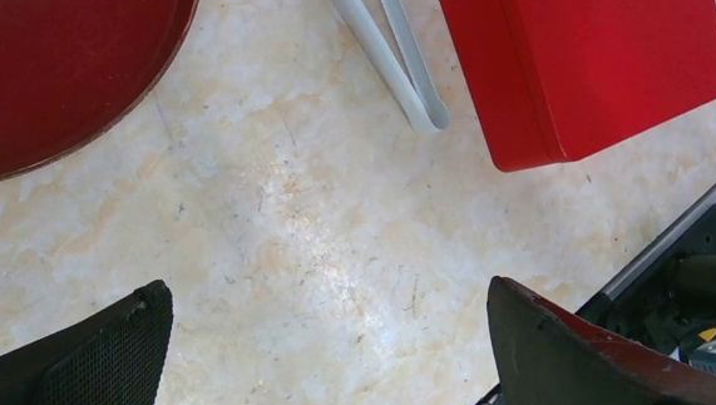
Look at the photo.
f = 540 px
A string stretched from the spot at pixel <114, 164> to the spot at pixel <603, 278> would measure 15.5 in.
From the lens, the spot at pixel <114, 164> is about 12.1 in away.
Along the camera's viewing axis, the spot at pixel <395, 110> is 15.4 in out.
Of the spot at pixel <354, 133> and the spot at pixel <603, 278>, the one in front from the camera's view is the spot at pixel <354, 133>.
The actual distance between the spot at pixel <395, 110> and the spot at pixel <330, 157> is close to 2.5 in.
